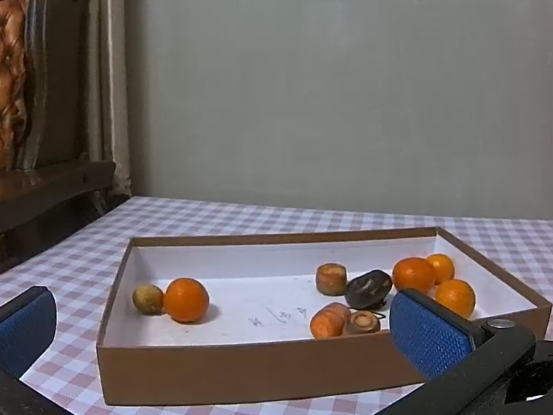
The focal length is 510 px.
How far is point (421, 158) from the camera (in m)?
0.717
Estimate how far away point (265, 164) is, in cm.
80.1
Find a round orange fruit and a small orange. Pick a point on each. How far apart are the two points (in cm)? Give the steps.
Round orange fruit: pixel (412, 271), depth ≈ 43.1 cm
Small orange: pixel (184, 296), depth ≈ 39.9 cm
Offset across the image ≈ 20.2 cm
Depth offset = 43.1 − 39.9 = 3.2 cm
Distance = √(offset across the image² + depth offset²) = √(20.2² + 3.2²) = 20.5 cm
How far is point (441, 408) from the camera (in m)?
0.066
